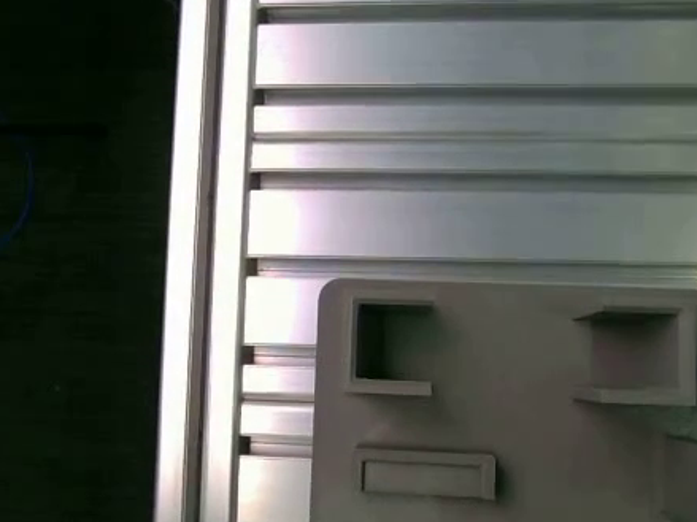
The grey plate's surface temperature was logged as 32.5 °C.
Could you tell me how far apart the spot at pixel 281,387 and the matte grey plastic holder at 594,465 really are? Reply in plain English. Straight line: 0.135 m.
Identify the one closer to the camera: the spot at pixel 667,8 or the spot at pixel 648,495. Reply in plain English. The spot at pixel 648,495 sits closer.
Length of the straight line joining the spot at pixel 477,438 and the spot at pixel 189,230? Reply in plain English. My estimate is 0.156 m.
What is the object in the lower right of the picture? A grey plate with raised brackets
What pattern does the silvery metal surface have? It has parallel horizontal bands separated by narrow grooves.
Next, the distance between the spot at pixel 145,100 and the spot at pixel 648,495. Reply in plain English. About 1.135 m.
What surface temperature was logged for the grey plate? The logged surface temperature was 32.5 °C.
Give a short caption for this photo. Grey fixture plate on a slotted metal surface
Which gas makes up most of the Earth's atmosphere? Nitrogen
